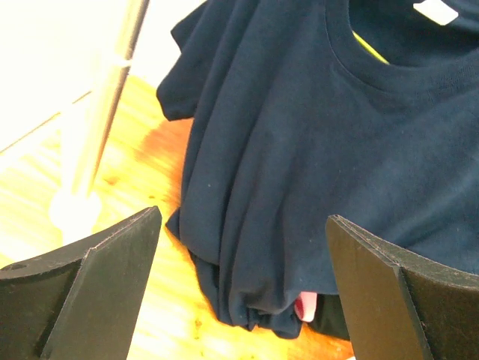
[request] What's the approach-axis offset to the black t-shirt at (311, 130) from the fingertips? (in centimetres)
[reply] 15.3 centimetres.
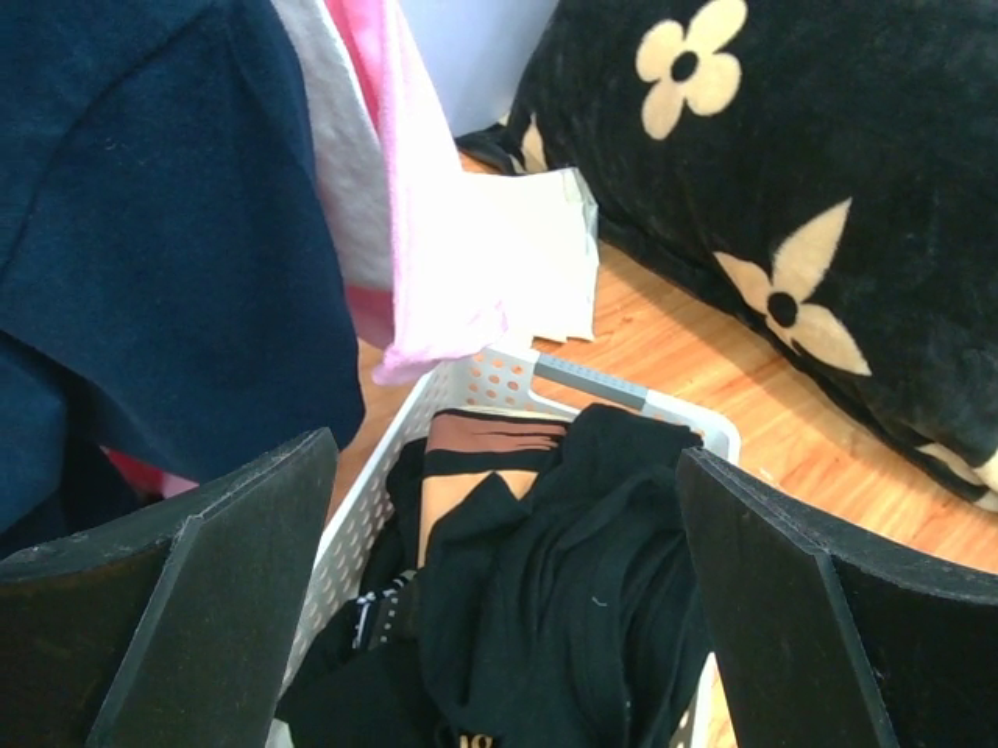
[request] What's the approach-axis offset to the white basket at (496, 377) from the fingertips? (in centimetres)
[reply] 20.5 centimetres.
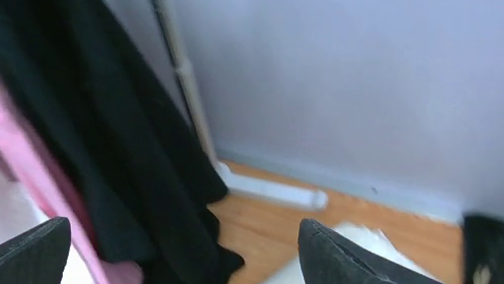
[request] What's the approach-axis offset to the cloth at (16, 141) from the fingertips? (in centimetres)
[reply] 10.9 centimetres.
